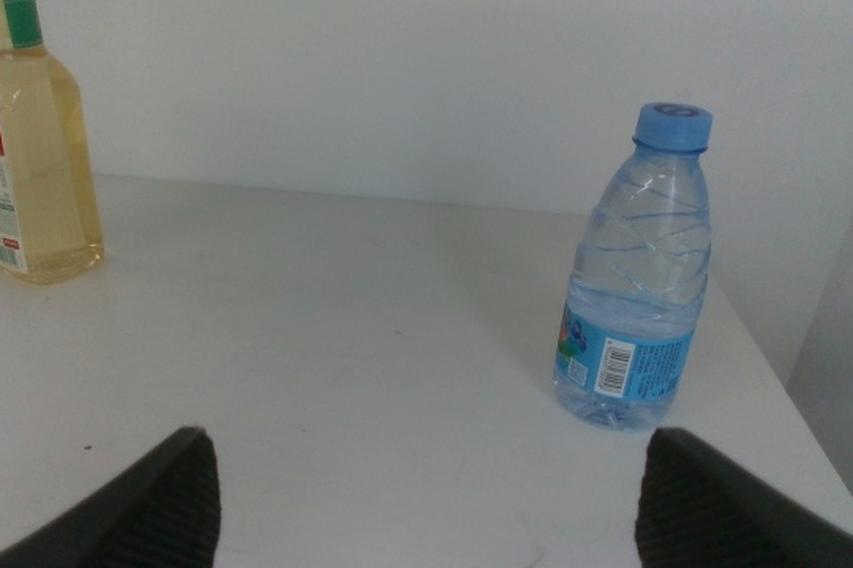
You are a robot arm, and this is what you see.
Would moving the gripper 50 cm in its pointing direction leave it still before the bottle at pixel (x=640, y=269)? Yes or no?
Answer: no
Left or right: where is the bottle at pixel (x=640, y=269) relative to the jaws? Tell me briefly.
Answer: I'm going with right.
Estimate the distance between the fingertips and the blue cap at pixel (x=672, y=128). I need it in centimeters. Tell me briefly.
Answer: The gap is 24.8 cm.
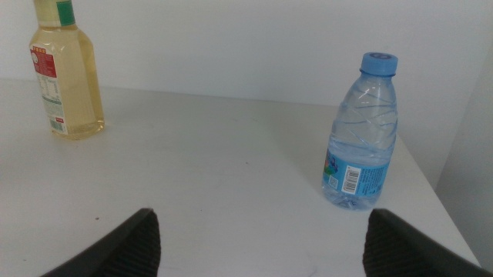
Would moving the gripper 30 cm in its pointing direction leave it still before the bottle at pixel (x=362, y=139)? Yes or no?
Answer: no
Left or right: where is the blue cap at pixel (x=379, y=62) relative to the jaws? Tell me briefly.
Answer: I'm going with right.
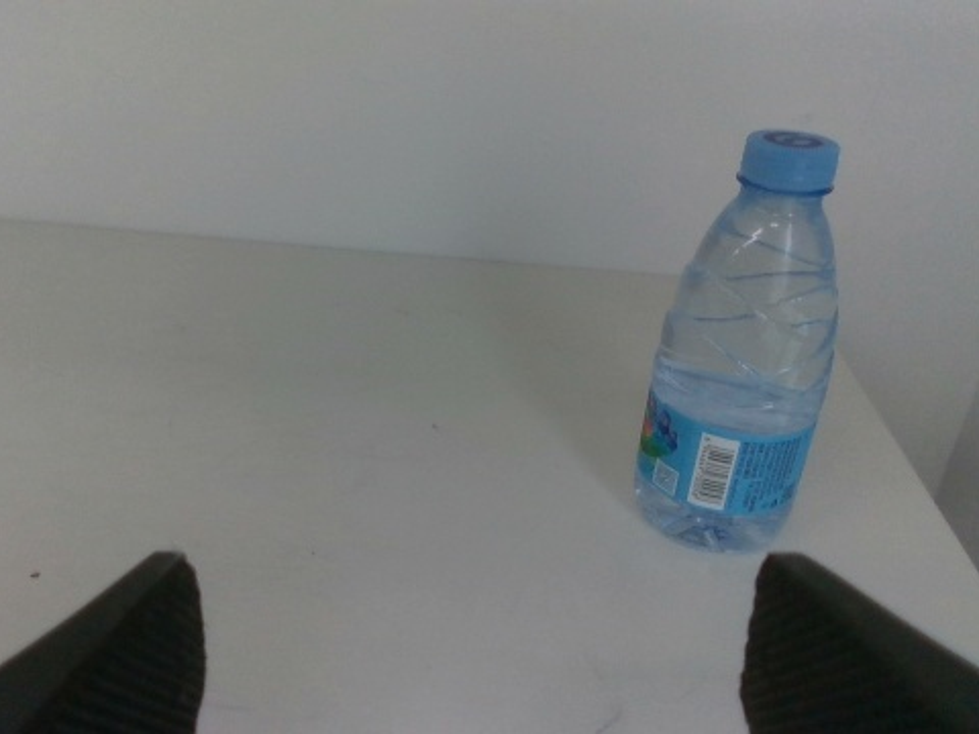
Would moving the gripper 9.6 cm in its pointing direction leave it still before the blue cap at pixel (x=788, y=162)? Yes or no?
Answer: yes
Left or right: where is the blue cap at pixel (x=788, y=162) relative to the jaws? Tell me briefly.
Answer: I'm going with right.
